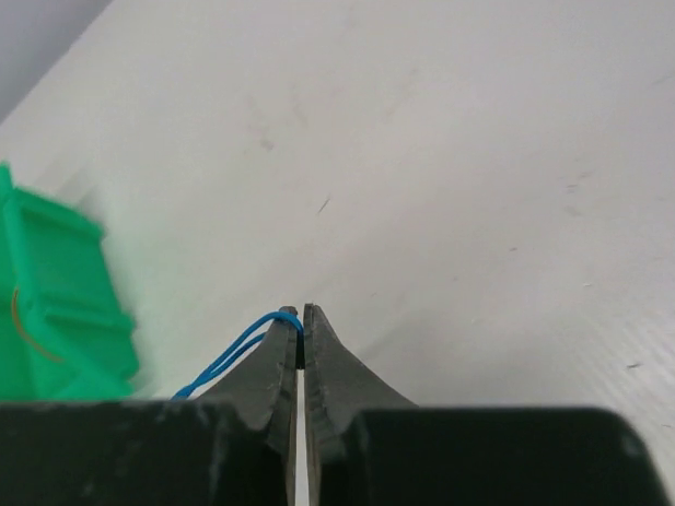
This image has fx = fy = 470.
### How far off is the spot at pixel (x=583, y=329) from whoever took this picture? Tell me briefly.
Seen from the camera, the spot at pixel (x=583, y=329) lies at a depth of 219 millimetres.

### How far off is the spot at pixel (x=491, y=327) from whoever took this picture? Tell me briefly.
Seen from the camera, the spot at pixel (x=491, y=327) lies at a depth of 235 millimetres.

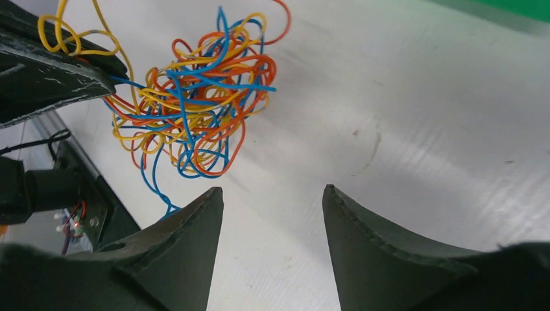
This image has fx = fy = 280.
### How far off is the spot at pixel (x=283, y=224) from whoever took this picture? Tell me briefly.
Seen from the camera, the spot at pixel (x=283, y=224) lies at a depth of 232 millimetres.

### How far off is the spot at pixel (x=508, y=191) from whoever took this picture? Tell me briefly.
Seen from the camera, the spot at pixel (x=508, y=191) lies at a depth of 151 millimetres.

